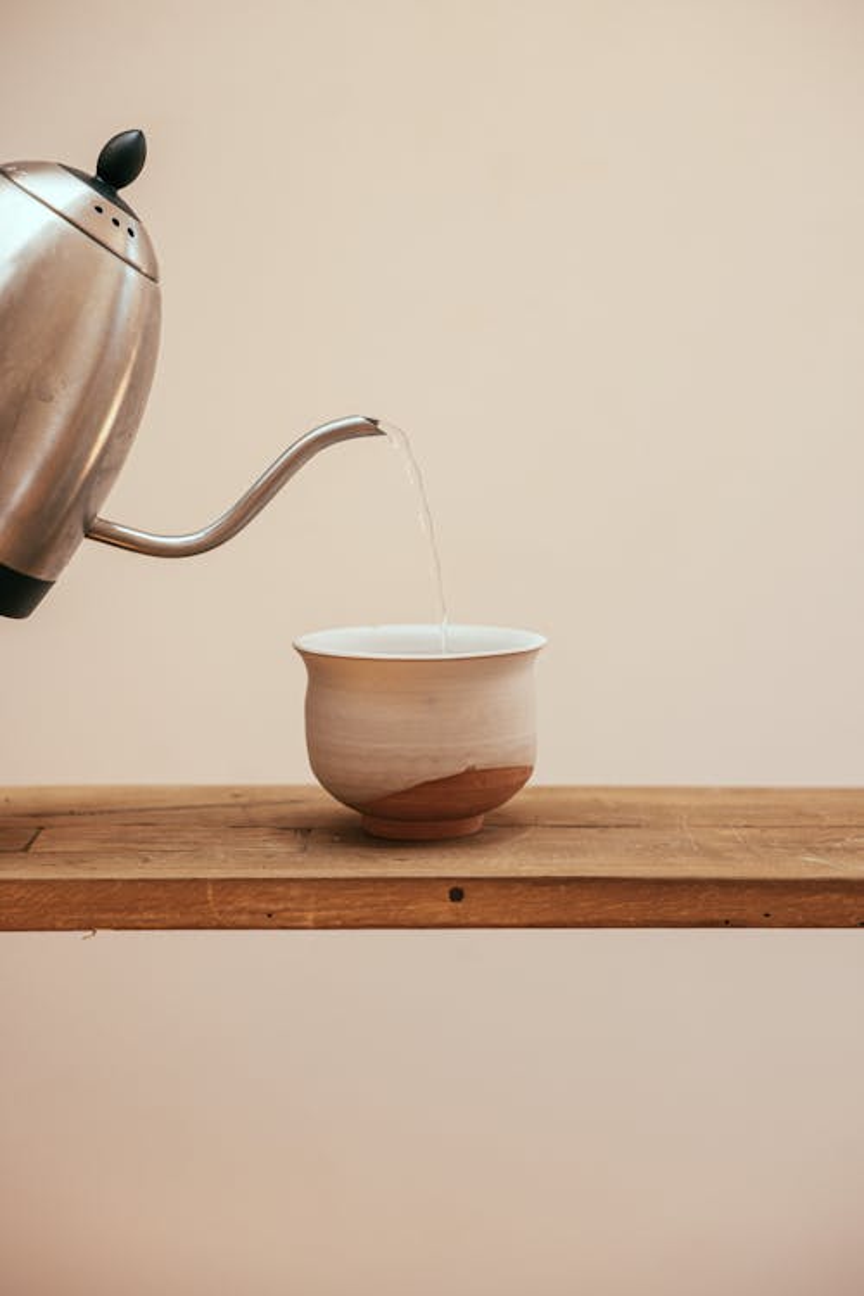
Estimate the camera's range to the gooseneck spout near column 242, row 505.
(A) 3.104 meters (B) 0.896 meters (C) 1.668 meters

B

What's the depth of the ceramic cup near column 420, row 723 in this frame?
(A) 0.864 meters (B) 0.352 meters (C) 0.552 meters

A

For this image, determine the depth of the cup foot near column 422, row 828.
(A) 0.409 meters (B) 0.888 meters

B

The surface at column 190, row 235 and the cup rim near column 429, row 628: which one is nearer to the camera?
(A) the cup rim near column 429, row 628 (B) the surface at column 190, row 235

A

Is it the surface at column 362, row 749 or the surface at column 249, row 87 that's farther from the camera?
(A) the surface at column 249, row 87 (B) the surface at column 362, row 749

A

